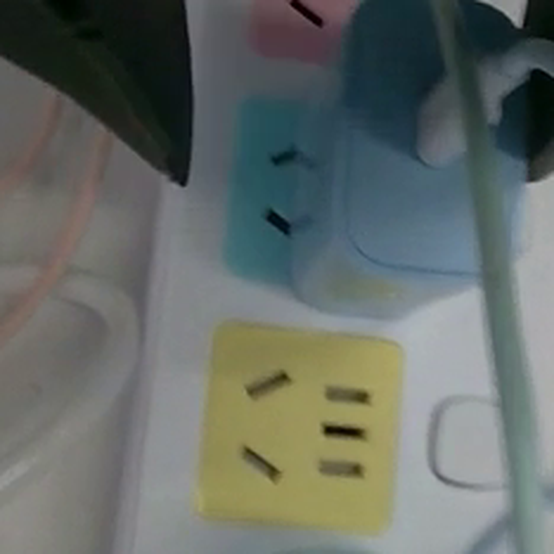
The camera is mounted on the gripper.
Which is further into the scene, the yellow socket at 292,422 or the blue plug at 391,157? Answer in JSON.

{"answer": "yellow socket"}

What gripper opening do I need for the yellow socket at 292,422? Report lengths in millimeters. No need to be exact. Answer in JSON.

{"answer_mm": 37}

